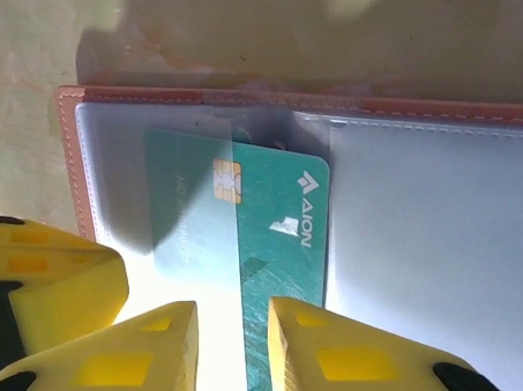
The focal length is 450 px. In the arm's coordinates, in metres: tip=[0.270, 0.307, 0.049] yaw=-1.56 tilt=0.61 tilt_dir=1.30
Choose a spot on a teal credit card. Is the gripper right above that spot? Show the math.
Teal credit card: at (238, 210)
Where the gripper would land: (292, 262)
Gap right in the picture ≈ -0.017 m
Gap up in the picture ≈ 0.010 m
Picture right, in the arm's axes = (cos(yaw), sin(yaw)) = (cos(-1.56), sin(-1.56)) = (0.011, -1.000)
Picture up, in the arm's axes = (-sin(yaw), cos(yaw)) = (1.000, 0.011)
Move = gap right · picture right + gap up · picture up = -0.017 · (0.011, -1.000) + 0.010 · (1.000, 0.011) = (0.010, 0.017) m
Target = tip + move = (0.270, 0.307) + (0.010, 0.017) = (0.280, 0.324) m
Length of the move = √(0.010² + 0.017²) = 0.01972 m
Lined up (within 0.02 m)? 0.01972 < 0.02, so yes
